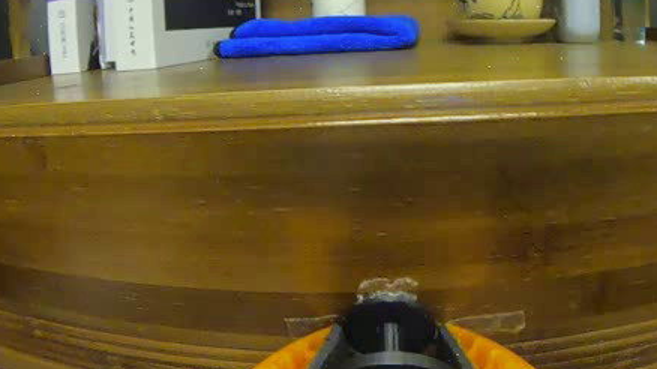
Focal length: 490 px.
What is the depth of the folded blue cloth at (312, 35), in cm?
34.3
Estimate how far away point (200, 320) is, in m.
0.148
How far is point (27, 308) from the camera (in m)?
0.150
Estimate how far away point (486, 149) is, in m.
0.132
